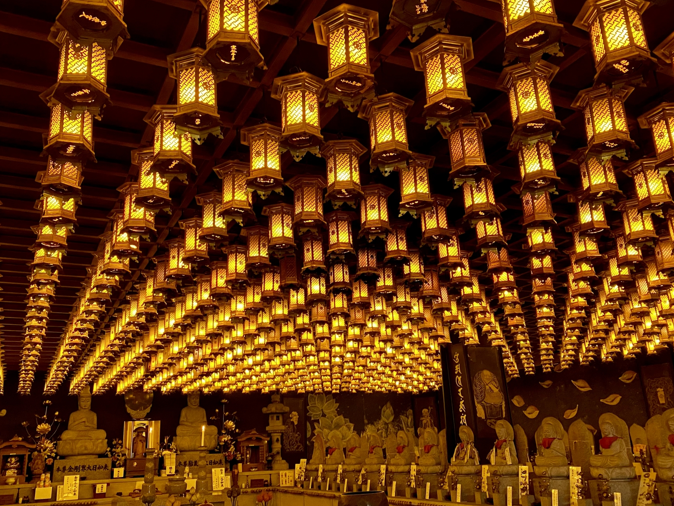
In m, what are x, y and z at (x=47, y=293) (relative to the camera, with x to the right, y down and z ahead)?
(-4.55, 0.63, 9.23)

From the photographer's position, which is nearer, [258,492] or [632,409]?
[258,492]

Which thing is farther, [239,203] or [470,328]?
[470,328]

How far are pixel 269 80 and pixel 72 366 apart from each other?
23.7 metres

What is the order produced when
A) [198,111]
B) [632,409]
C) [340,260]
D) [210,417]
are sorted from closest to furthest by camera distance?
[198,111], [340,260], [632,409], [210,417]

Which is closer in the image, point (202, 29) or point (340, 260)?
point (202, 29)

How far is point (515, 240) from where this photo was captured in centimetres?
1146

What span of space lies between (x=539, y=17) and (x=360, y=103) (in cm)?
141

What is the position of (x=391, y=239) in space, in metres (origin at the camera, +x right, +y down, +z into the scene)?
(0.75, -0.19, 8.35)

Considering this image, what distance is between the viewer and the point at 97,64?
3888mm

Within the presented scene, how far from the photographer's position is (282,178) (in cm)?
526

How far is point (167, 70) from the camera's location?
579 cm

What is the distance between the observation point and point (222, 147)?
7024 millimetres

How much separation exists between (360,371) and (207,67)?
1824 cm

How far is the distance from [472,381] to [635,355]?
41.8 ft

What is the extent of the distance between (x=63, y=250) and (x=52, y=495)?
417 inches

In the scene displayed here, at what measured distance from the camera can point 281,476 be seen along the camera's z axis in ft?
57.8

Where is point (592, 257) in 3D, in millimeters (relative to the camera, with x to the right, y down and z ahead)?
(3808, 65, 9019)

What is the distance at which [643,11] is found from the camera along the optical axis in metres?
4.30

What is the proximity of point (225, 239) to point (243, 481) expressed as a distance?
42.4 feet

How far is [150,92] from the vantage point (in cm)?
615

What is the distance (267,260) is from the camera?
7.92m

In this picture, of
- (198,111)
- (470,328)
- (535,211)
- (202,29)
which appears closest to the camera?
(198,111)
